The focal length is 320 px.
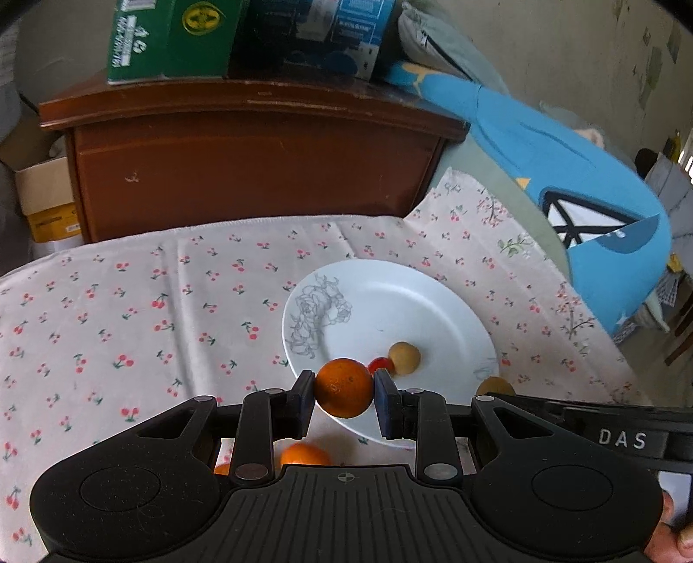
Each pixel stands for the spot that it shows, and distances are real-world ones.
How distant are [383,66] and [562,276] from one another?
1.599ft

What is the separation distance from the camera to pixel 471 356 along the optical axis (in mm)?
293

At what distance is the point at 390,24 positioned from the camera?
15.21 inches

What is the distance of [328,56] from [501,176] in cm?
34.2

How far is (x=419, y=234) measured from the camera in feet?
1.439

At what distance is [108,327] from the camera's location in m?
0.219

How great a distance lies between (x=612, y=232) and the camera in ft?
0.770

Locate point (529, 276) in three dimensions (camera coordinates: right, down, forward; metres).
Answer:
(0.209, -0.025, 0.328)

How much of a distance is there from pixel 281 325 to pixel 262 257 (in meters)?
0.089

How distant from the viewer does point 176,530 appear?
39 mm

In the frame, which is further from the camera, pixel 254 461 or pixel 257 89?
pixel 257 89

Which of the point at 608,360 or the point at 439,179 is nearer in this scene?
the point at 608,360

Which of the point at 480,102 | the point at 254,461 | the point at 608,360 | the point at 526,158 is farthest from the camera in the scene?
the point at 480,102

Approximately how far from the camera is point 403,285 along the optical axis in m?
0.342

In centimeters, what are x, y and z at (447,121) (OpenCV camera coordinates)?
(12.7, -22.4, 35.0)

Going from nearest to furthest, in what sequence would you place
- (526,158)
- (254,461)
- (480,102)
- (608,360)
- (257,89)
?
(254,461), (257,89), (608,360), (526,158), (480,102)

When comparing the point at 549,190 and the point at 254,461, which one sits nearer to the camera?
the point at 254,461

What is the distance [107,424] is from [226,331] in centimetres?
12.5

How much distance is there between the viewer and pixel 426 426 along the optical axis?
80mm

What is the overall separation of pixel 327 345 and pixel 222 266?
0.134m

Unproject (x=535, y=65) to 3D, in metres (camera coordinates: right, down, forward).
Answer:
(0.611, -0.758, 0.707)

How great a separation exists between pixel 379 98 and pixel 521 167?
0.594ft

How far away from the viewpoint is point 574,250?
27.4 cm
